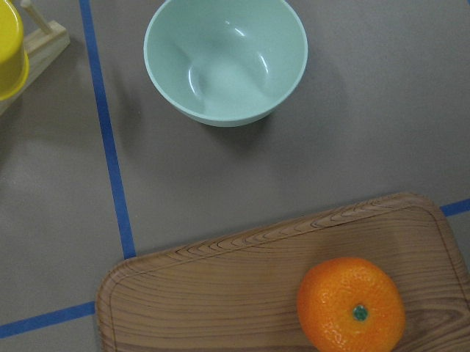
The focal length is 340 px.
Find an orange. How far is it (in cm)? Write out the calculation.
Pixel: (349, 304)
Endpoints: (297, 304), (402, 304)
Apparent size = 402 - 297 = 105 px
Real size ≈ 6.8 cm
Depth = focal length * real size / apparent size = 340 * 6.8 / 105 = 22.0 cm
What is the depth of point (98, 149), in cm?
31.4
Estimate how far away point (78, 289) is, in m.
0.282
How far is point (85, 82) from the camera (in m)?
0.333
